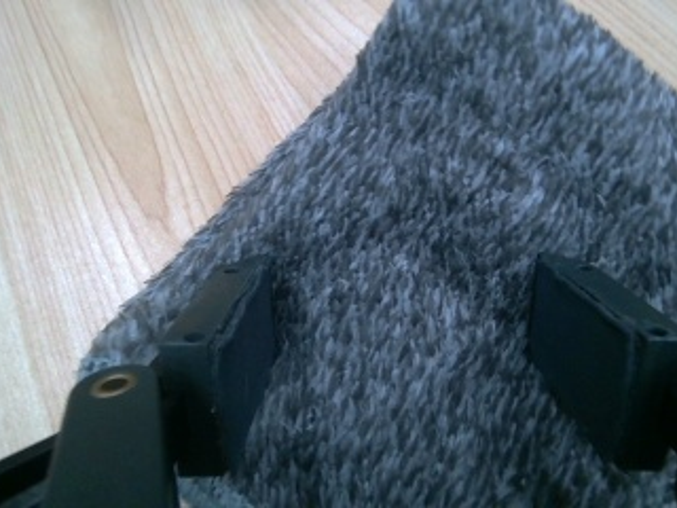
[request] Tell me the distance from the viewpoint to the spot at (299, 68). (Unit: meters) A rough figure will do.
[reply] 0.15 m
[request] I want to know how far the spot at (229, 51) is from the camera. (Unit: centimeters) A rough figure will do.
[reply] 15 cm
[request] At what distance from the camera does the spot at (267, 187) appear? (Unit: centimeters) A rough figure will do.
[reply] 10 cm
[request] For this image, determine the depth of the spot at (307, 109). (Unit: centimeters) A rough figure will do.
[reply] 14 cm
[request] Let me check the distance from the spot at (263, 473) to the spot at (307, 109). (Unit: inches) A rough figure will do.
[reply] 4 in
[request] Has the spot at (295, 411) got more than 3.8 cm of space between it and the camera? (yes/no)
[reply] Yes
